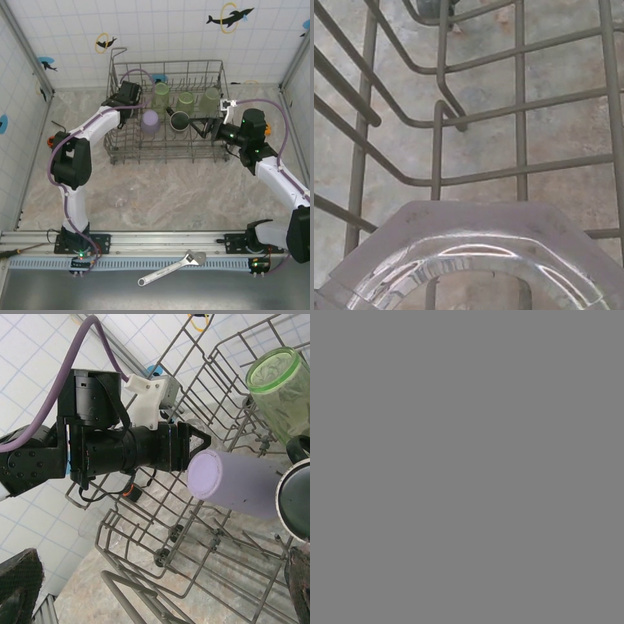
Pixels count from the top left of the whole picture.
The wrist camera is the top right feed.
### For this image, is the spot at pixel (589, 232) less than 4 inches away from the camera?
no

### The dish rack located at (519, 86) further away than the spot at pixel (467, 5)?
no

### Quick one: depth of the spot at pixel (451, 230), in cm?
The depth is 8.4 centimetres.

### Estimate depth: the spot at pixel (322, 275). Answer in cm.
It's about 24.3 centimetres away.

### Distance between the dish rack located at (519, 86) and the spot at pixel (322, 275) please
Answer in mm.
Somewhere around 146 millimetres.

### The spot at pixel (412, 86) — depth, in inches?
It's roughly 10.9 inches from the lens.

